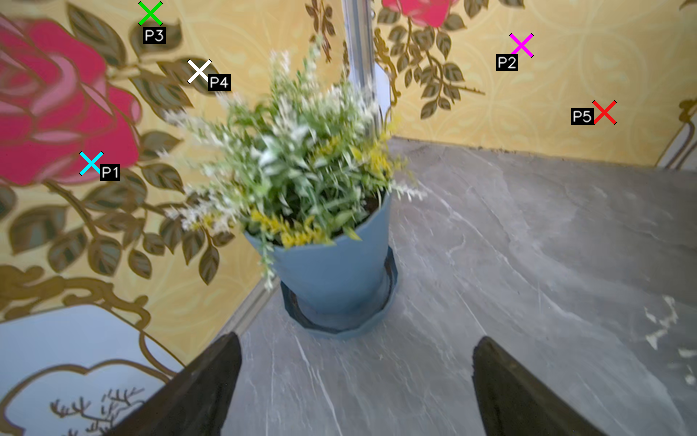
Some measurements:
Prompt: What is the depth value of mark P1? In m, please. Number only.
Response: 0.184

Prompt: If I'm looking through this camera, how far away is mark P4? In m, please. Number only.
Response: 0.236

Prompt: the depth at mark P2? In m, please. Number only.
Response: 0.364

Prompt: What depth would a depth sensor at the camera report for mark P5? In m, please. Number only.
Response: 0.365

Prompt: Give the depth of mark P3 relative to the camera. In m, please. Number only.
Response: 0.197

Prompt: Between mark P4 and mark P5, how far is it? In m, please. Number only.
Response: 0.545

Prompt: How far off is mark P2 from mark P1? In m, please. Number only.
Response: 0.527

